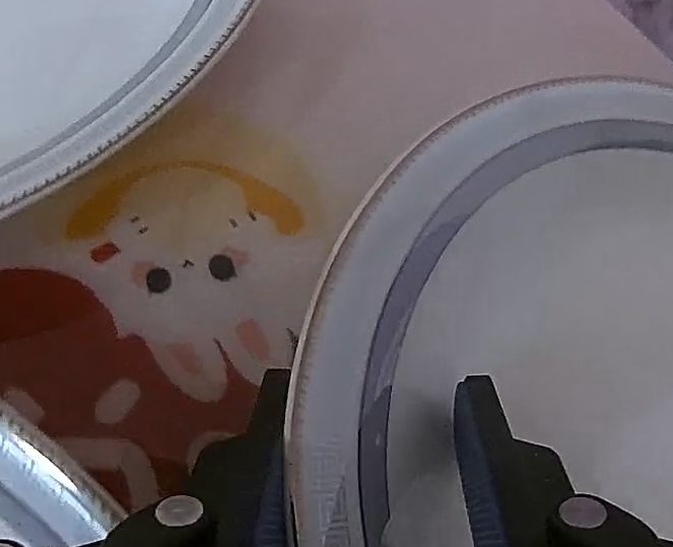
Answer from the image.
**Question:** Could you check which is nearer to the camera, point [502, 453] or point [577, 540]?
**Answer:** Point [577, 540].

**Question:** So how far is point [564, 184] from point [611, 233]? (Unit: centimetres)
**Answer:** Around 1.7 centimeters.

**Question:** How much distance separates the camera from point [2, 15]? (Unit: centimetres)
**Answer:** Around 19.1 centimeters.

